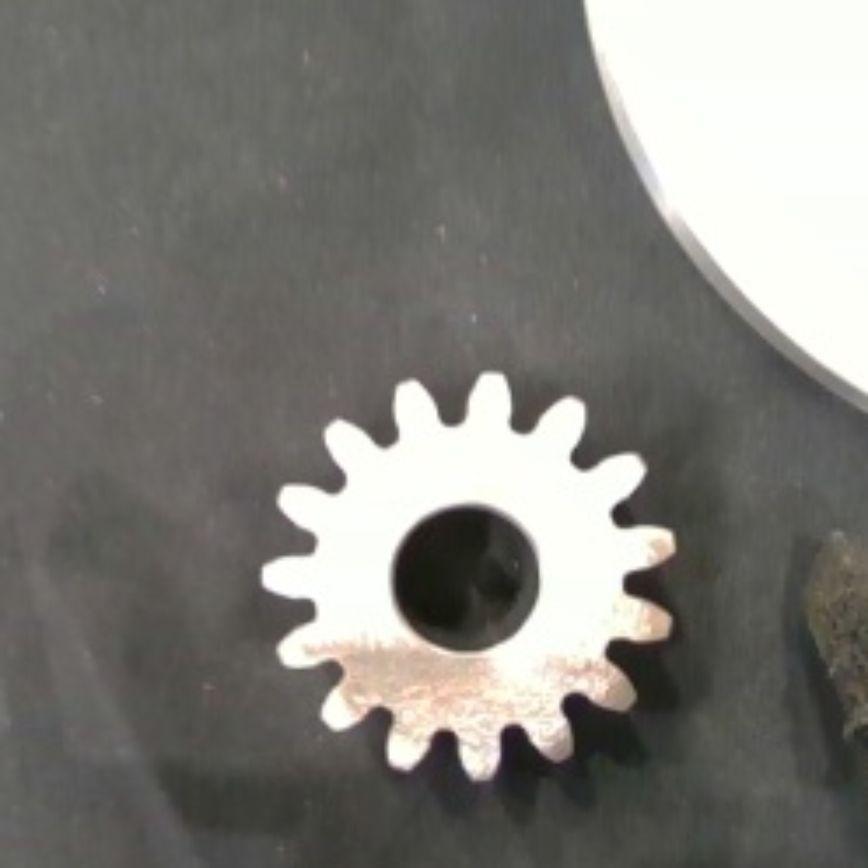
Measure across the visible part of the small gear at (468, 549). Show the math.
Real size ≈ 4.3 cm
Endpoints: (460, 757), (476, 382)
Size in pixels = sqrt((476 - 460)^2 + (757 - 382)^2) = 375 px
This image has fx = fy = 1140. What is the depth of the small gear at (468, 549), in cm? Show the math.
Depth = focal length * real size / size in pixels = 1140 * 4.3 / 375 = 13.1 cm
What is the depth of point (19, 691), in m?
0.151
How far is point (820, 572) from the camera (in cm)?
12.5
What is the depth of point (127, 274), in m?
0.144
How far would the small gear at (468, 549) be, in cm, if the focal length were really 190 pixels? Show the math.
Depth = focal length * real size / size in pixels = 190 * 4.3 / 375 = 2.2 cm
